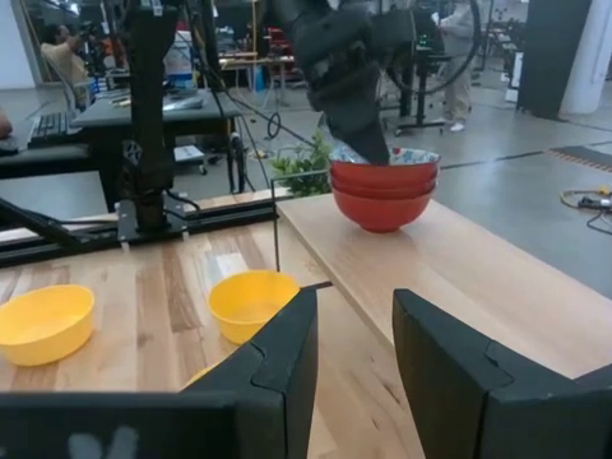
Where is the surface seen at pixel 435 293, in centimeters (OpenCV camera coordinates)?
(11.2, 5.6, 35.5)

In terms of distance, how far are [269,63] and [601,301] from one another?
197.00 inches

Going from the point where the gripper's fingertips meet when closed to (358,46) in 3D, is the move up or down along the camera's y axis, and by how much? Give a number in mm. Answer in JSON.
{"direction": "up", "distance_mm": 159}

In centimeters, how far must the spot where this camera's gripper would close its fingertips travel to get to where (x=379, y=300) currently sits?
24.6

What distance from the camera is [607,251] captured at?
7.951ft

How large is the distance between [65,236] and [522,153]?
4.456m

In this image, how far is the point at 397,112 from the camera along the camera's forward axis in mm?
5041

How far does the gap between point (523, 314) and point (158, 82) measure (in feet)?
1.908

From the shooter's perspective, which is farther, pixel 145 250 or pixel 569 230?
pixel 569 230

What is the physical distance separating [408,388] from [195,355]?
0.454 meters

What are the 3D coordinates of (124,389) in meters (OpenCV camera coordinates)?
(-0.199, 0.176, 0.455)

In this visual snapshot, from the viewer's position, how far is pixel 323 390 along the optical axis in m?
0.448

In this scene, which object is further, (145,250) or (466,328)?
(145,250)

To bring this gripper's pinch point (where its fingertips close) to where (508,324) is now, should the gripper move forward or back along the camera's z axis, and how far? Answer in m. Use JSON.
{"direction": "forward", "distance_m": 0.206}

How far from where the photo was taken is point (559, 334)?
30.2 centimetres

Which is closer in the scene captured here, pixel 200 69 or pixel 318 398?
pixel 318 398

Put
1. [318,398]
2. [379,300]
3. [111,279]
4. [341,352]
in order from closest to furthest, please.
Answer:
[379,300] → [318,398] → [341,352] → [111,279]

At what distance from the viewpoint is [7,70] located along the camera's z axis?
4.521m

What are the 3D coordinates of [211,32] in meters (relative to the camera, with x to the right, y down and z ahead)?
(-0.352, -0.732, 1.547)

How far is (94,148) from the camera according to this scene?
3.756 ft

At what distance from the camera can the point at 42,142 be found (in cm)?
117.6

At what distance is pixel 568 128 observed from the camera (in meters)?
5.029

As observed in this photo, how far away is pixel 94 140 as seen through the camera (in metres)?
1.135

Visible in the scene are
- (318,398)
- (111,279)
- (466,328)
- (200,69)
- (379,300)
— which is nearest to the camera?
(466,328)

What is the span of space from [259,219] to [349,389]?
0.468 metres

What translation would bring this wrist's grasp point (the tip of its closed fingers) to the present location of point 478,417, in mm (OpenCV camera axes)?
(13, 9, -48)

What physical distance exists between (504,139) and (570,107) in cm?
124.5
